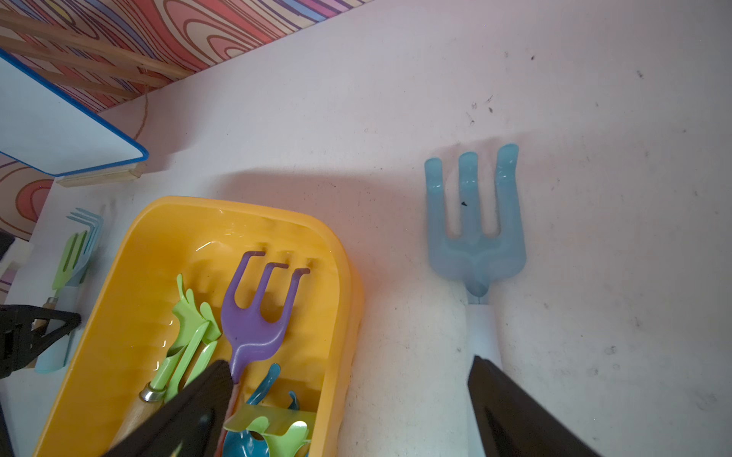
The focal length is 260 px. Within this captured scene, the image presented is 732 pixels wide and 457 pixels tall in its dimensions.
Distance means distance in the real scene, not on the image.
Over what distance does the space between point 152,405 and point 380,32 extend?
44.3 centimetres

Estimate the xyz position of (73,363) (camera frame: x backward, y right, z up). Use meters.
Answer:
(-0.222, -0.245, -0.110)

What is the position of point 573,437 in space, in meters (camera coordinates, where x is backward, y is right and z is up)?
(-0.061, 0.052, -0.046)

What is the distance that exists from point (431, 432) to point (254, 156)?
12.32 inches

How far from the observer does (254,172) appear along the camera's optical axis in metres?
0.311

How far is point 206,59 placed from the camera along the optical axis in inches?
16.80

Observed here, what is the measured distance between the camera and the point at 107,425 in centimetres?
24.0

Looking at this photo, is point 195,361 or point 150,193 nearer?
point 195,361

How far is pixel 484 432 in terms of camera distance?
0.085 meters

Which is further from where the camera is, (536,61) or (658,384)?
(536,61)

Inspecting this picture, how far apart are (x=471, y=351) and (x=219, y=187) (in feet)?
1.048

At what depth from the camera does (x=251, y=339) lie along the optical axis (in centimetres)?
22.1

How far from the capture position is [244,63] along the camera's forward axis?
0.391m

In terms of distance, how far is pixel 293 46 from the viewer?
0.361 m

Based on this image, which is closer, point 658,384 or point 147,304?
point 658,384

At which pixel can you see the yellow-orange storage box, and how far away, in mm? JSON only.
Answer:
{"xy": [167, 246], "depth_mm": 276}

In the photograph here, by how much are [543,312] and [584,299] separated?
25mm

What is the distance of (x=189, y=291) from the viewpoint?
27.9 centimetres
